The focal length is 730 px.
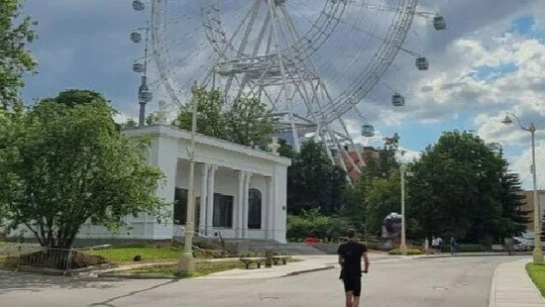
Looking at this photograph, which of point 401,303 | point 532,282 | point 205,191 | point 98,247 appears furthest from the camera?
point 205,191

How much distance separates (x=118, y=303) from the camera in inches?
802

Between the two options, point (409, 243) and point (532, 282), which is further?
point (409, 243)

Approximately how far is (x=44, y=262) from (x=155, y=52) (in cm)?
4289

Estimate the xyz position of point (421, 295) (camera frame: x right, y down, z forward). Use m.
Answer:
(4.64, 4.38, 22.68)

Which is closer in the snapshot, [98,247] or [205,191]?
[98,247]

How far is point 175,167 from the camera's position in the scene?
175 feet

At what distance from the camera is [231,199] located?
64.8 m

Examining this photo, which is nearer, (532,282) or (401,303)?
(401,303)

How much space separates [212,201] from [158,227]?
998 cm

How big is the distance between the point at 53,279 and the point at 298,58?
53.6 meters

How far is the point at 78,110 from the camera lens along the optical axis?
105ft

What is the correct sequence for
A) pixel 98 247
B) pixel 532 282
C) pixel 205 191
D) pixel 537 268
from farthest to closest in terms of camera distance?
pixel 205 191
pixel 98 247
pixel 537 268
pixel 532 282

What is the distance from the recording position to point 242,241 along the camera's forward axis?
191 feet

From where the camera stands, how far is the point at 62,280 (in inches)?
1113

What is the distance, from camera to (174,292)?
77.4ft

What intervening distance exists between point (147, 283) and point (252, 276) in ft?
16.5

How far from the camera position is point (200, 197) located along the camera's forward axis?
57.7 meters

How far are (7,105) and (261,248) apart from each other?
65.5 ft

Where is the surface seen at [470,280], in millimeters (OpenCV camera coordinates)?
(8137, 5213, 29842)

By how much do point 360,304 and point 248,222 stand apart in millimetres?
46348

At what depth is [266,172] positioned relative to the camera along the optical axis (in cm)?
6542

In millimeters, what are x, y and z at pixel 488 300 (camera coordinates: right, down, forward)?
(6327, 4299, 21286)
